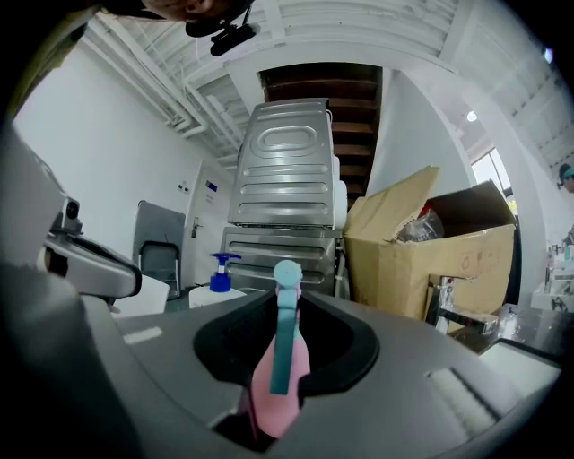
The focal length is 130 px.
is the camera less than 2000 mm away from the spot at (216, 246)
Nope.
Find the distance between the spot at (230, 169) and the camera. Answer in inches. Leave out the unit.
101
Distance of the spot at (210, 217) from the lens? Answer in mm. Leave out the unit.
2235
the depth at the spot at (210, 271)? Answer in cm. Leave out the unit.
223
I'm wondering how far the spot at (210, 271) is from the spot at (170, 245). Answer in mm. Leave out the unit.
1099
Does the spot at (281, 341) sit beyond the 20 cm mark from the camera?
Nope.
